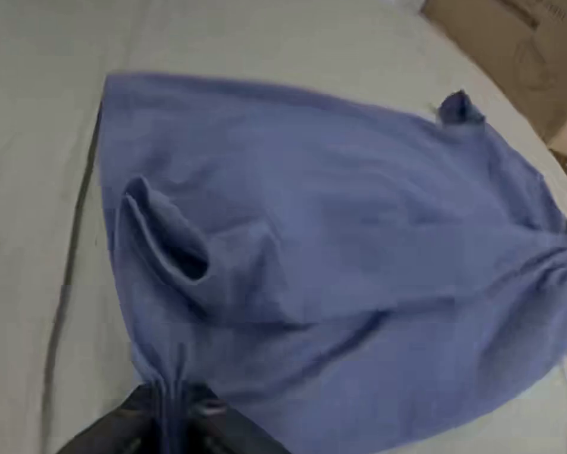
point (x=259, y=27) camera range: 17.0 inches.
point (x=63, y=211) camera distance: 7.4 inches.
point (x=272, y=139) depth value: 10.7 inches.
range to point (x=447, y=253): 10.8 inches.
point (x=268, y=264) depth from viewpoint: 7.6 inches.
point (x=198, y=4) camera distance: 17.2 inches.
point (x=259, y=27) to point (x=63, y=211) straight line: 15.2 inches.
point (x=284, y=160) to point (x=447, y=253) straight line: 6.2 inches.
